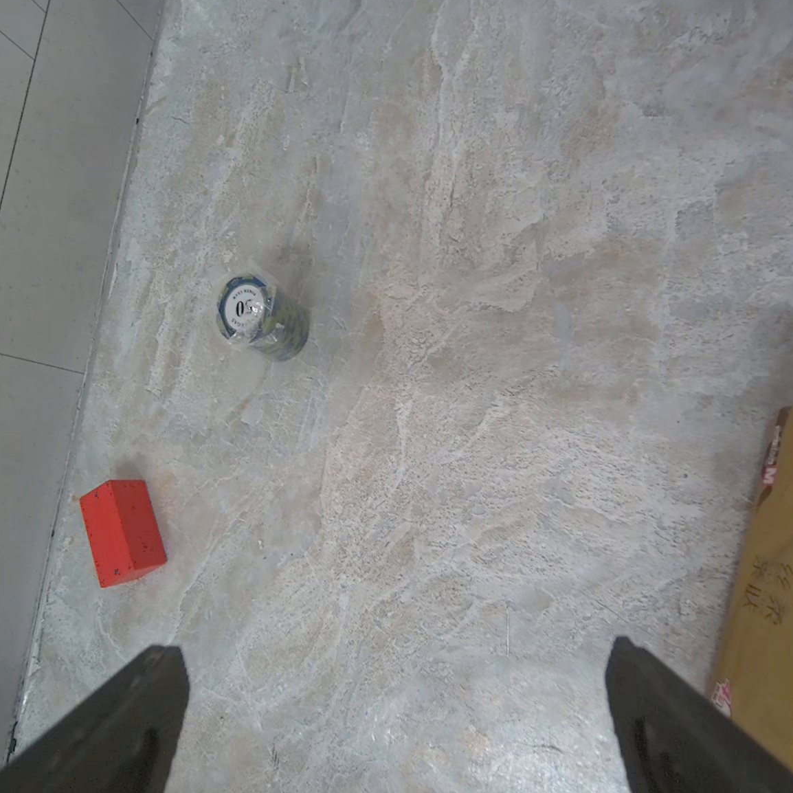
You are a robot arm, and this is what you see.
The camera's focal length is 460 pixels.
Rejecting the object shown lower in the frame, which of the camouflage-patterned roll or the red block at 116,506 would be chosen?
The camouflage-patterned roll
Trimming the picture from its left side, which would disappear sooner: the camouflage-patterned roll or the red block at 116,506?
The red block
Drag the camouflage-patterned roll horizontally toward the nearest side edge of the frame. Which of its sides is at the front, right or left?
Left
